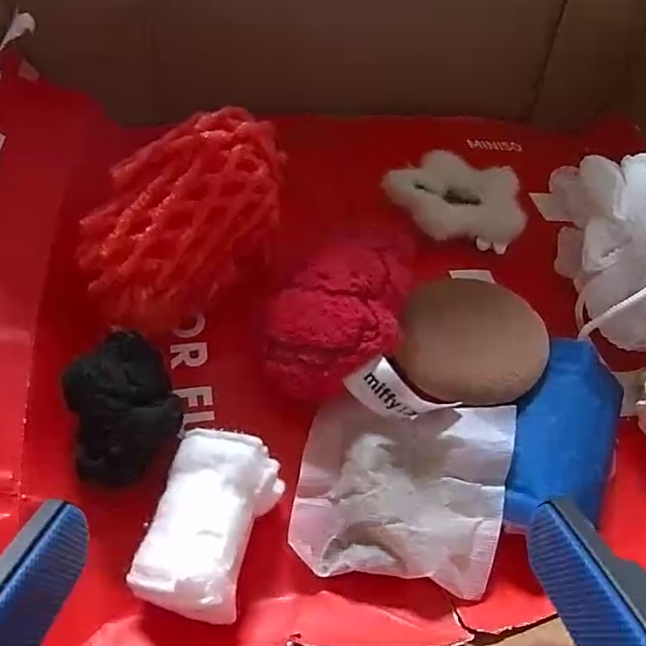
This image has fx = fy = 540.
**gripper aperture needed for the white cloth at (225, 478)? Measure in centimetres. Number only.**
2.3

